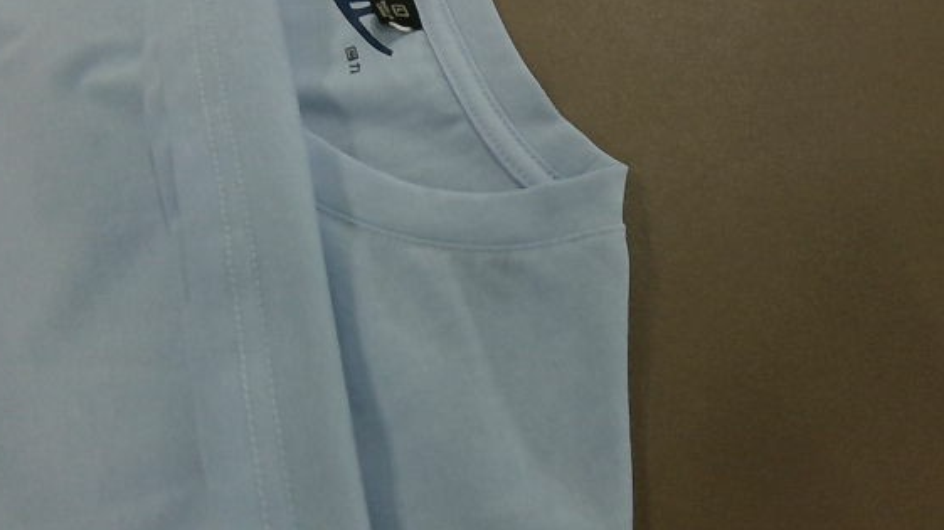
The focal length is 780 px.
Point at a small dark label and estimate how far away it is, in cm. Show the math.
Position in the image: (392, 7)
Edge pixels: (374, 7), (417, 14)
Span in the image = √((417 - 374)² + (14 - 7)²) = 44 px
True span ≈ 1.6 cm
Depth = focal length · true span / span in the image = 780 · 1.6 / 44 = 28.4 cm
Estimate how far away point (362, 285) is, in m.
0.226
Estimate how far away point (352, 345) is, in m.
0.219
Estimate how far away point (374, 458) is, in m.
0.206
